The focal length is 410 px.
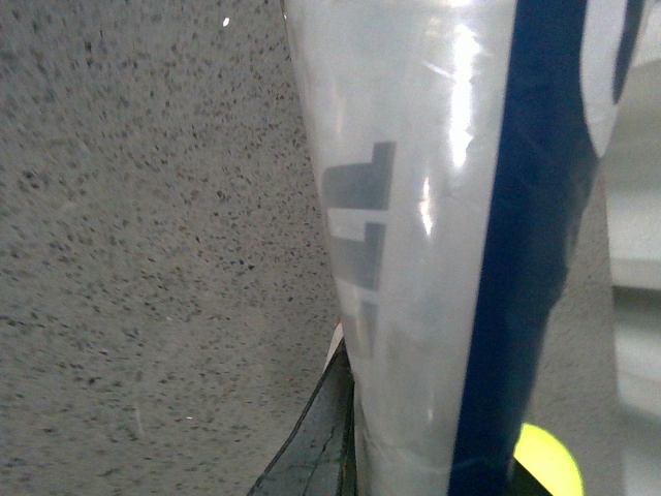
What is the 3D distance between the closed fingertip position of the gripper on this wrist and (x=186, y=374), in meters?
0.109

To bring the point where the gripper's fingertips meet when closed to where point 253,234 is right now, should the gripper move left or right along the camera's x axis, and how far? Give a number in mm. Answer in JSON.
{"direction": "left", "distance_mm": 44}

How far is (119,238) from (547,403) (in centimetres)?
33.5

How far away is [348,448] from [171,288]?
0.431 ft

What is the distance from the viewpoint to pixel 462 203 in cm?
7.8

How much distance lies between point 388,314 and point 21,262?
142 millimetres

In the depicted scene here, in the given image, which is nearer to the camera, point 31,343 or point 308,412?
point 308,412

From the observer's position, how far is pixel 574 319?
1.148 feet

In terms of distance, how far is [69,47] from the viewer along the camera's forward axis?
0.152 m

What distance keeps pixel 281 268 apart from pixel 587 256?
0.965 ft

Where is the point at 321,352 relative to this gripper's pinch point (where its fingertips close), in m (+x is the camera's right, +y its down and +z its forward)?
(-0.013, 0.030, 0.115)

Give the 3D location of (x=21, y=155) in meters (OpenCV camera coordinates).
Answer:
(-0.110, -0.035, 0.145)

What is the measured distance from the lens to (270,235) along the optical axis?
0.198 metres

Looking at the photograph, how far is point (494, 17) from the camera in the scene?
0.079 meters

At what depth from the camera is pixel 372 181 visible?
0.079 metres

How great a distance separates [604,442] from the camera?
0.381 meters

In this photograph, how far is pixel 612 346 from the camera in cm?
38.7

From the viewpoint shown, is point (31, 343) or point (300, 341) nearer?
point (31, 343)

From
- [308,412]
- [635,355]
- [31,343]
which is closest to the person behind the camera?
[308,412]

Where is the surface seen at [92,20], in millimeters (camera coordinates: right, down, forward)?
(-91, -89, 155)

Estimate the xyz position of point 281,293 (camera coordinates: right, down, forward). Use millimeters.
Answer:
(-24, 20, 202)

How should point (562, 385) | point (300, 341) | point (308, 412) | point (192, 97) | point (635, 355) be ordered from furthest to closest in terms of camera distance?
point (635, 355), point (562, 385), point (300, 341), point (192, 97), point (308, 412)

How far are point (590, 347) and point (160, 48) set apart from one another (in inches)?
15.67

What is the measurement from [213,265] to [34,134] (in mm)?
81

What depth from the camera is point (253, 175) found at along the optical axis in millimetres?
193

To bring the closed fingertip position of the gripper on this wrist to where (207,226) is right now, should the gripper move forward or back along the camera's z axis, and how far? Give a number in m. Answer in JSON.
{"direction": "forward", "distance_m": 0.081}

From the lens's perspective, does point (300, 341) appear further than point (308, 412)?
Yes
